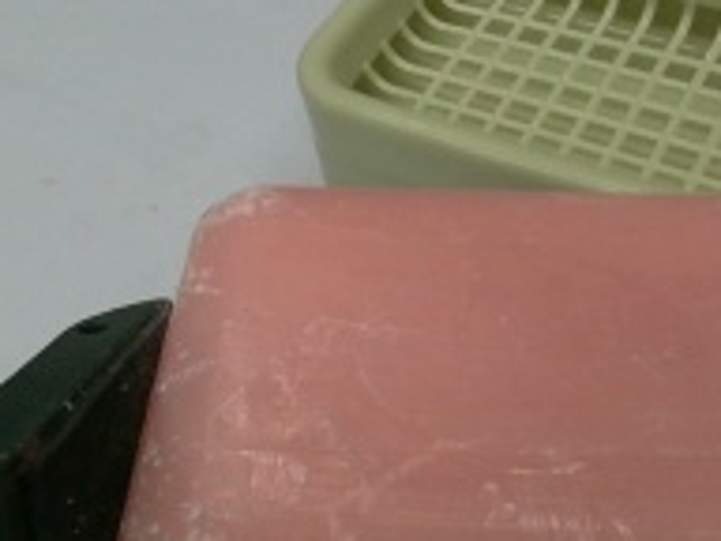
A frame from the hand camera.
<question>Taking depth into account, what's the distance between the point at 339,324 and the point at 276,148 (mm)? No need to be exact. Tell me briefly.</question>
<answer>roughly 151 mm</answer>
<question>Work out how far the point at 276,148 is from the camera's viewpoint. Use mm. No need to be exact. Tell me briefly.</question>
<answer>229 mm, roughly.</answer>
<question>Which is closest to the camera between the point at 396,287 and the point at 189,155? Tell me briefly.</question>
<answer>That would be the point at 396,287.</answer>
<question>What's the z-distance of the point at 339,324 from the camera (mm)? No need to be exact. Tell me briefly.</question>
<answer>Somewhere near 85 mm.</answer>
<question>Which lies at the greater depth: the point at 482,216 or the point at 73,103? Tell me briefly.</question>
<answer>The point at 73,103 is deeper.</answer>
